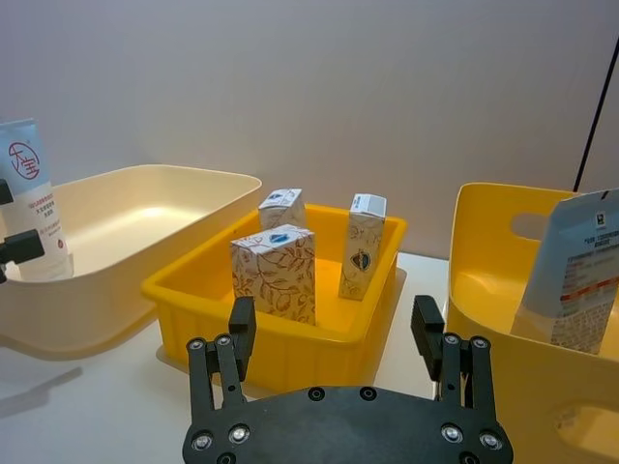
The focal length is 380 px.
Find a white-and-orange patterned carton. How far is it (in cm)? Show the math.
Location: (274, 265)
Opposite edges: (233, 274), (314, 274)
Apparent size = 314 - 233 = 81 px
Real size ~ 6.8 cm
Depth = focal length * real size / apparent size = 380 * 6.8 / 81 = 31.9 cm
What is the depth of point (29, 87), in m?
0.687
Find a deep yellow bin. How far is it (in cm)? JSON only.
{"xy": [545, 381], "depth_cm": 17.9}
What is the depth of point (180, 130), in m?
0.599
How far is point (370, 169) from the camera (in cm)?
50.7
